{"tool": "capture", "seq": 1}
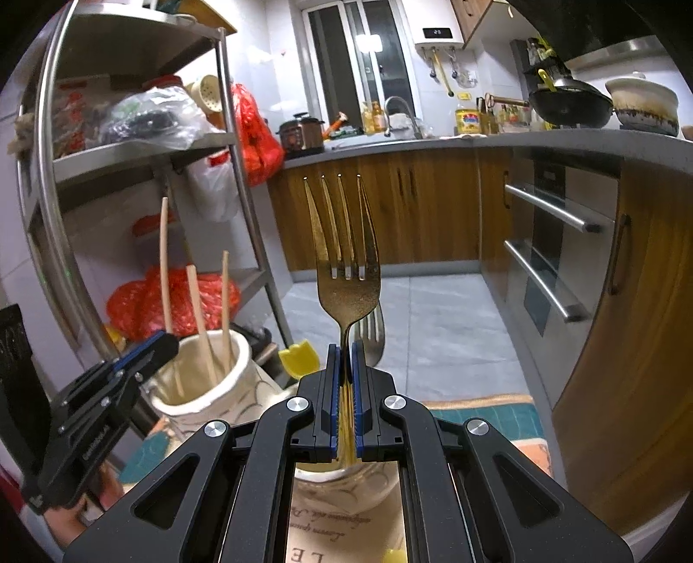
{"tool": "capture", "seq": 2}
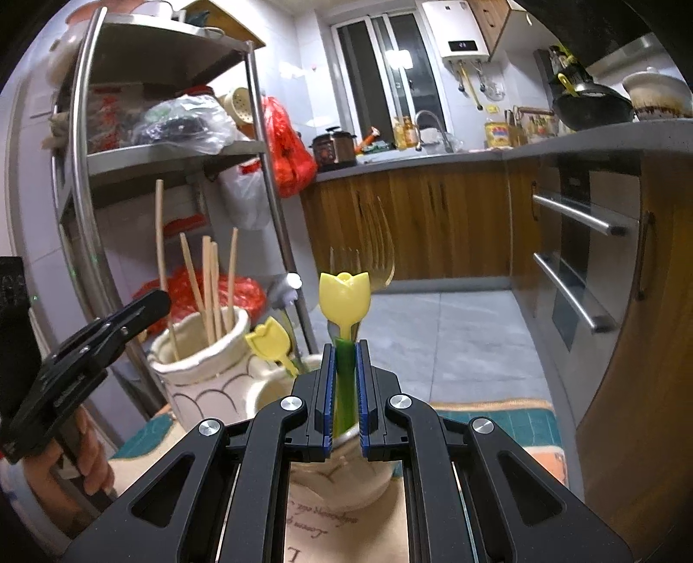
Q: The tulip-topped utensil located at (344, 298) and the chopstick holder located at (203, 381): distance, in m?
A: Estimated: 0.10 m.
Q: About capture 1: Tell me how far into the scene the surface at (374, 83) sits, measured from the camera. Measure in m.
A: Maybe 1.61 m.
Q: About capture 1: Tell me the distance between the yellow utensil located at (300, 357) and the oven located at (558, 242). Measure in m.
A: It's about 0.68 m.
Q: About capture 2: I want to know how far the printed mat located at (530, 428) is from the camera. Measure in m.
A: Approximately 0.16 m.
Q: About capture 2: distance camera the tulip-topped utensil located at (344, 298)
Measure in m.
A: Depth: 0.13 m.
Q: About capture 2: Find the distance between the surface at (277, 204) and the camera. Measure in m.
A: 0.75 m from the camera.
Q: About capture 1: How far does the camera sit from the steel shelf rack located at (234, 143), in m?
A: Somewhere near 0.62 m.
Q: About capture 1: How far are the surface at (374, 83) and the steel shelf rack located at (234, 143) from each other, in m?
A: About 1.61 m apart.
